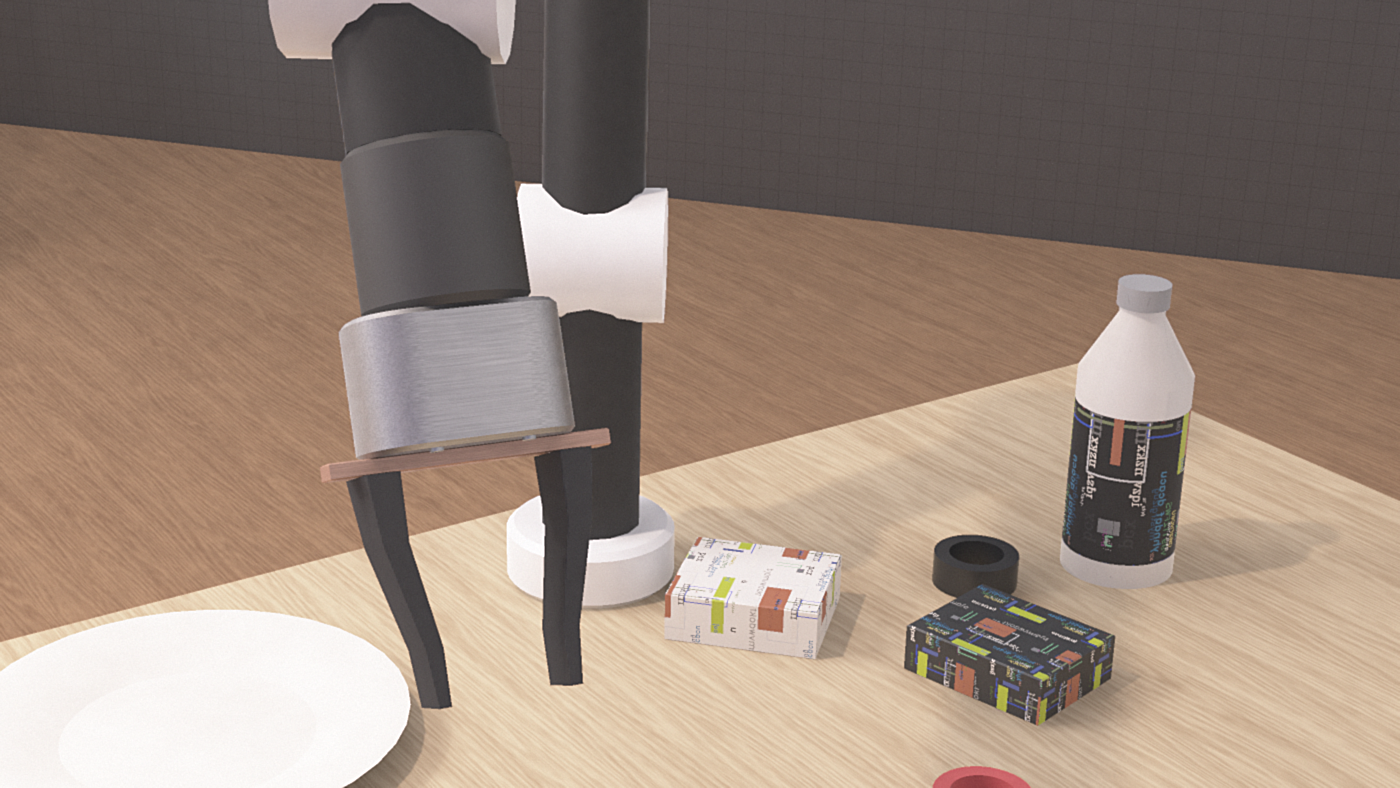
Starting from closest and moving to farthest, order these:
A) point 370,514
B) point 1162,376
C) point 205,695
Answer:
point 370,514 → point 205,695 → point 1162,376

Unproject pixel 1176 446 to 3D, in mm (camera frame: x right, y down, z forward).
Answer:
(273, 30, 1256)

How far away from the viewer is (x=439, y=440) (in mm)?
755

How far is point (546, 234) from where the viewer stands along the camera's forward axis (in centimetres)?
117.5

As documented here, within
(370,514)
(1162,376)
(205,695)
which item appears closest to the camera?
(370,514)

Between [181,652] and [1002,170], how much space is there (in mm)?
3020

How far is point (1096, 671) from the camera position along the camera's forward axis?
1164mm

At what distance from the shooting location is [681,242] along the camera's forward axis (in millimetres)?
3973

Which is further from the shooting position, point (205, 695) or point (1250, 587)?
point (1250, 587)

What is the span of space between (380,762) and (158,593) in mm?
1637

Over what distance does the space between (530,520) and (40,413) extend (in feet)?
6.80

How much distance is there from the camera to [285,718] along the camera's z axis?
1.11 meters

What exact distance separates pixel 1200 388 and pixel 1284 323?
36.8 cm

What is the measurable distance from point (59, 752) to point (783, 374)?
7.695 feet

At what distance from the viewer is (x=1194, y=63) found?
384.7 centimetres

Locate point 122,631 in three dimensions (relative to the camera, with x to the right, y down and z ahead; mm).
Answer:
(-308, 127, 1171)

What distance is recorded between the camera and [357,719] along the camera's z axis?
110.0 centimetres

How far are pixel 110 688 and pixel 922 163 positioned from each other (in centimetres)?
306.2

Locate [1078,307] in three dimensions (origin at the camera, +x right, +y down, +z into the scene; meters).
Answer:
(0.637, -0.146, 3.694)

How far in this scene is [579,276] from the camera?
117.6 cm

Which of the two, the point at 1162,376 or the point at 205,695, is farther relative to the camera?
the point at 1162,376

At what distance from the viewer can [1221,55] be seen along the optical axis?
12.561ft
